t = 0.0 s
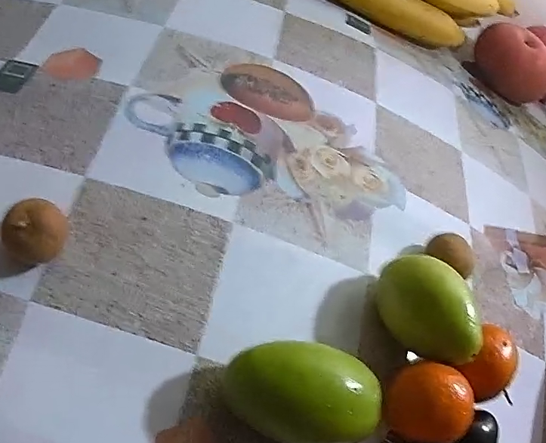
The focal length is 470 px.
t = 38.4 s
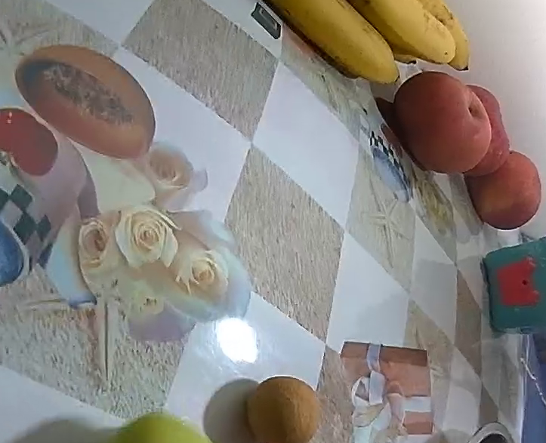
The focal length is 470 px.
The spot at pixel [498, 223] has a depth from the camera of 43cm.
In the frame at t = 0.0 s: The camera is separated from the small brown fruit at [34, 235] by 15cm.
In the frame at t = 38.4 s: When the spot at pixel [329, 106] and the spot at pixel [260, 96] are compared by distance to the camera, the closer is the spot at pixel [260, 96].
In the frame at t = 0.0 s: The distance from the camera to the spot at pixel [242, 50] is 27cm.
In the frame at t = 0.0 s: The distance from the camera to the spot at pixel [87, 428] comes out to 14cm.
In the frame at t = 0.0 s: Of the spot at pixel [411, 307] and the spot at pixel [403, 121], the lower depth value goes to the spot at pixel [411, 307].
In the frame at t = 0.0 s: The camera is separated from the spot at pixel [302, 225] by 22cm.
